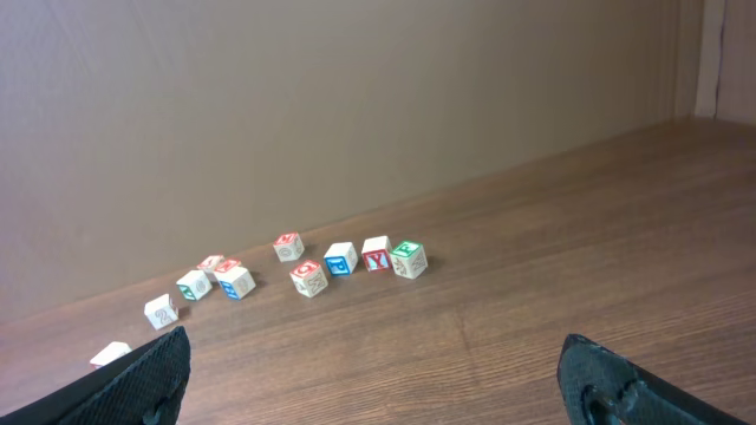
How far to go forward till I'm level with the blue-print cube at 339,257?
33.6 centimetres

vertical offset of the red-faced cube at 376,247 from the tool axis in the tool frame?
16.0 centimetres down

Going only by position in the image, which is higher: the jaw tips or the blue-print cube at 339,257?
the blue-print cube at 339,257

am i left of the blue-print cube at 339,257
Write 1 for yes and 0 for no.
0

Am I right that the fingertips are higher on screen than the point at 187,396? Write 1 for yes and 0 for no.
1

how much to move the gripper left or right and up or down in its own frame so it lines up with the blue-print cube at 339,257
4.6 centimetres left, 17.8 centimetres down

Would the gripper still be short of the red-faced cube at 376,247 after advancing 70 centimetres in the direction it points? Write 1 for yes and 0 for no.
0

